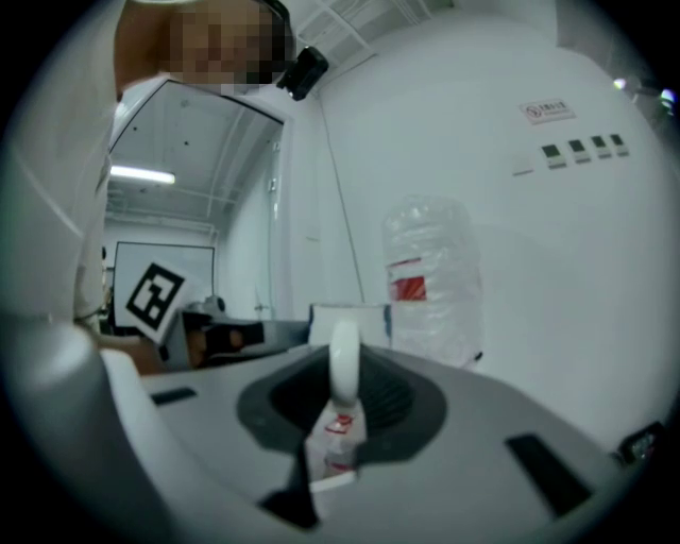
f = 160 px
Can you tell me which is farther away, the dispenser at (x=350, y=318) or point (x=321, y=166)?
Answer:
Point (x=321, y=166).
How far away from the viewer does point (x=419, y=272) sit? Roughly is fine. Write numbers in words.
Answer:
Thirty-four centimetres.
Where along the depth axis is point (x=210, y=188), counting from the camera? Roughly is fine. Write numbers in words.
Answer:
Two hundred fifty-five centimetres.
